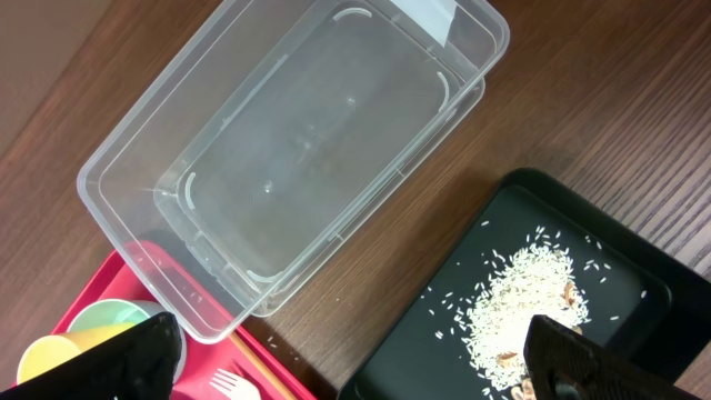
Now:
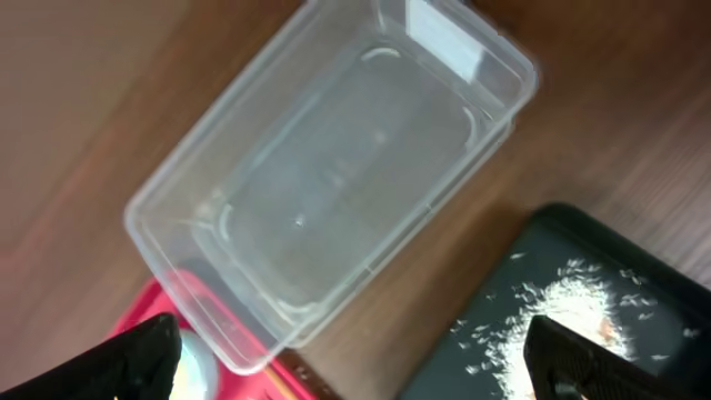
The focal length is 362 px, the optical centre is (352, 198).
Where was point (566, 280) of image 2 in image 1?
[534, 246]
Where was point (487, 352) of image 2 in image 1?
[456, 318]
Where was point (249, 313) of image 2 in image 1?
[216, 284]
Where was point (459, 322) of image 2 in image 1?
[429, 289]
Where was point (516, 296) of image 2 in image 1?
[485, 262]
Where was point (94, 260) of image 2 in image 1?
[50, 232]
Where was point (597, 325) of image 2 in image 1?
[561, 289]
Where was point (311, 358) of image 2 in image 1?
[279, 326]
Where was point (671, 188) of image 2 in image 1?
[636, 154]
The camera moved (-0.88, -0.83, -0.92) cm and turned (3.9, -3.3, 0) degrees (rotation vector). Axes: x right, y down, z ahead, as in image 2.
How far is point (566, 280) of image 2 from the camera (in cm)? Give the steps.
Same point in image 1: (534, 246)
Lens distortion: small
Without the rotation = (534, 246) rotated by (-3.9, 3.3, 0) degrees = (563, 273)
Shift in y = 273 - 280 = -7 px, too small to triangulate
Depth ~ 31.3 cm
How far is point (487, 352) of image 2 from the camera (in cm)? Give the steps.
Same point in image 1: (456, 318)
Lens distortion: small
Without the rotation = (456, 318) rotated by (-3.9, 3.3, 0) degrees = (482, 349)
Shift in x = 482 - 487 = -5 px, too small to triangulate
Depth ~ 32.1 cm
